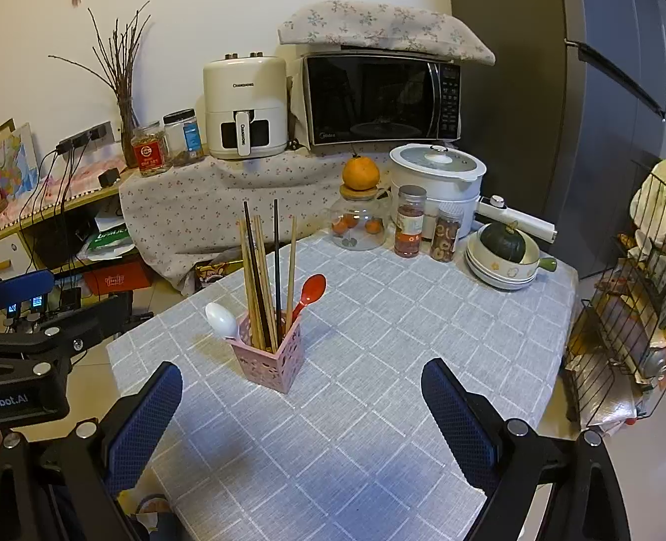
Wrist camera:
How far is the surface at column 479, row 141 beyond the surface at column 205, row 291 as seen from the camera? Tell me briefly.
Around 0.358m, I think.
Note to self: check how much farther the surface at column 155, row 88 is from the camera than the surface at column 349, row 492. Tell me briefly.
Something like 0.486m.
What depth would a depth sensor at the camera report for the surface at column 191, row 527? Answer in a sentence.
Its depth is about 0.239m.
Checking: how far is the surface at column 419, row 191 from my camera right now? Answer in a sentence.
I'd estimate 0.584m.
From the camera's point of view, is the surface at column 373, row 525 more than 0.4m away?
Nope.
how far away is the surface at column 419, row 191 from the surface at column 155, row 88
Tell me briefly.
About 0.917m, straight-line.
